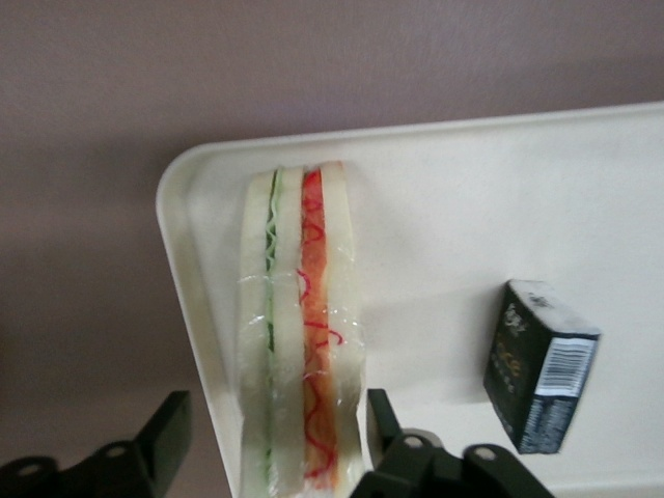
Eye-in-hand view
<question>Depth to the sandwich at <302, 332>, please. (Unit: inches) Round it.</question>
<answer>6 inches</answer>
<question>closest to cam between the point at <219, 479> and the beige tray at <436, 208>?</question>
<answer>the beige tray at <436, 208></answer>
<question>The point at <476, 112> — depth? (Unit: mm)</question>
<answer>196 millimetres</answer>
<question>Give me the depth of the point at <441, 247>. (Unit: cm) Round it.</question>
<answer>22 centimetres</answer>
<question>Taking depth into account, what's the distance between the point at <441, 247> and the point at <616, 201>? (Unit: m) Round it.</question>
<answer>0.09 metres</answer>
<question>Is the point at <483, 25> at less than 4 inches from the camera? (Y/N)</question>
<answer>N</answer>
